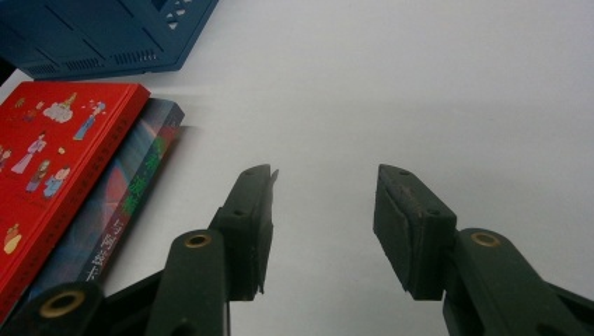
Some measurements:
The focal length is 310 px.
the spot at pixel (142,18) depth beyond the spot at pixel (556,205) (cm): 12
the spot at pixel (411,84) depth beyond the spot at pixel (401,277) (cm): 11
the red book located at (56,161) depth beyond the spot at pixel (534,284) (cm): 15
the spot at pixel (339,72) depth beyond the spot at pixel (384,125) (cm): 3
true distance the spot at pixel (411,84) to the red book located at (56,161) (cm): 24
